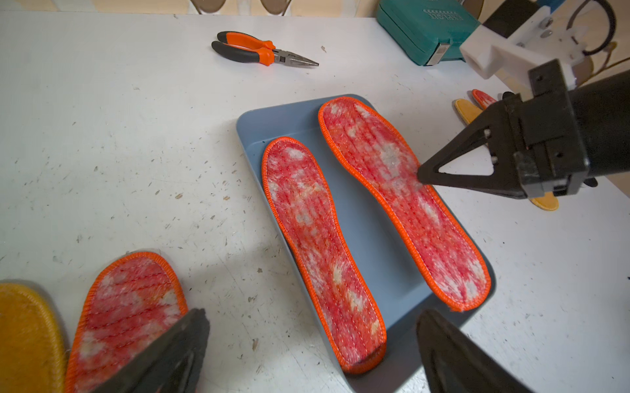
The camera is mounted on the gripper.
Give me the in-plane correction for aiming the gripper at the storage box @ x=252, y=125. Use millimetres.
left 71 millimeters; up 41 millimeters
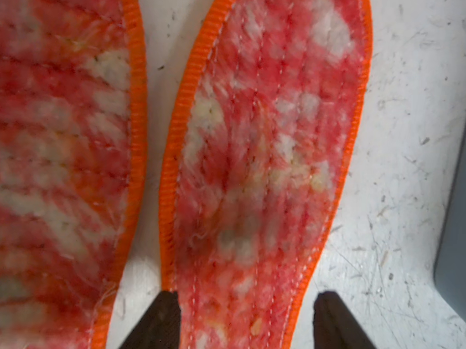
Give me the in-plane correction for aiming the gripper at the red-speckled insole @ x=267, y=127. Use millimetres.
right 7 millimeters; up 40 millimeters
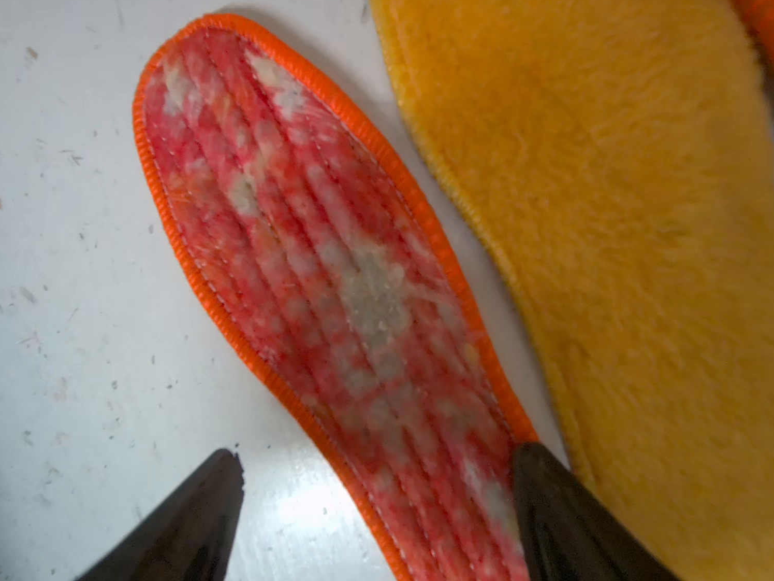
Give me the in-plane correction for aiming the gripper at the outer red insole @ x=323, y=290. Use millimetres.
left 14 millimeters; up 39 millimeters
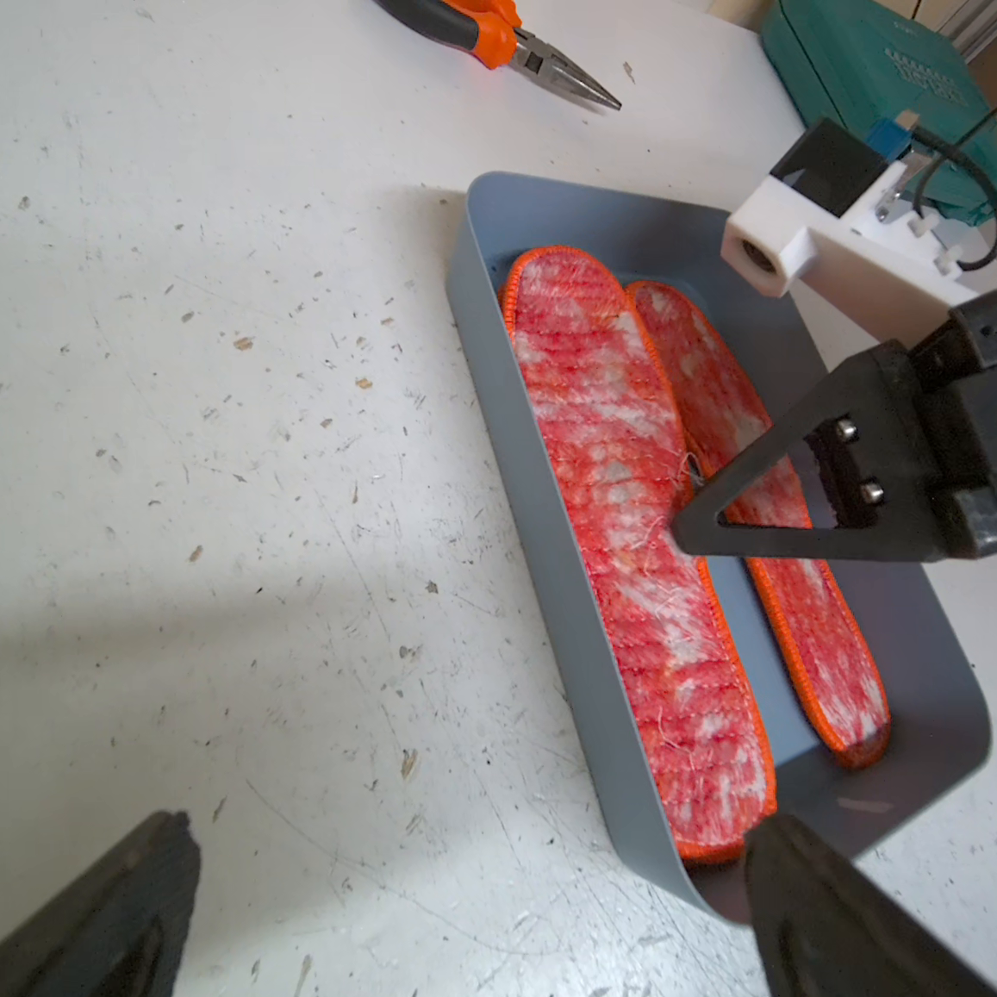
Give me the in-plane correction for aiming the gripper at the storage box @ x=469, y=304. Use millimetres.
left 2 millimeters; up 53 millimeters
